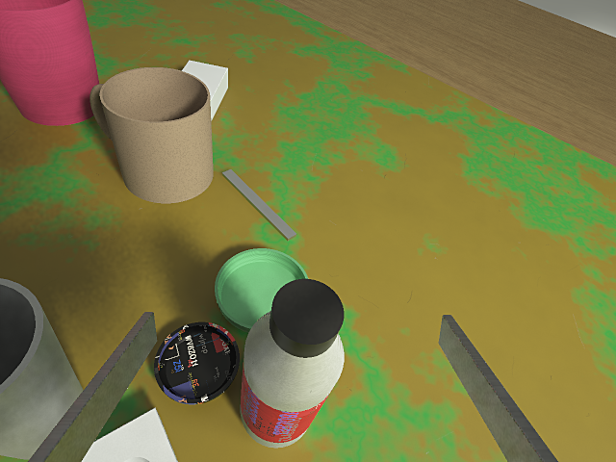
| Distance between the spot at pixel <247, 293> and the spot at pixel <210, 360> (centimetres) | 6 cm |
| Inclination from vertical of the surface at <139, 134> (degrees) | 0 degrees |
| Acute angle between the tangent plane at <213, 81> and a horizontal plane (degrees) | 1 degree |
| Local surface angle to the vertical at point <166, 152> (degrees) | 0 degrees |
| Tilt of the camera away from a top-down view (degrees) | 41 degrees |
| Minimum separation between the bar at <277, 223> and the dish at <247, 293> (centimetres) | 3 cm |
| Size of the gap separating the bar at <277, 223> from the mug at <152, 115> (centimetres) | 1 cm |
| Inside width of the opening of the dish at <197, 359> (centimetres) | 5 cm |
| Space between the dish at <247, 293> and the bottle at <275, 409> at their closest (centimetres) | 2 cm |
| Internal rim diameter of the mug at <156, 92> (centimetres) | 8 cm |
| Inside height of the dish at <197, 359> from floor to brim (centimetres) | 1 cm |
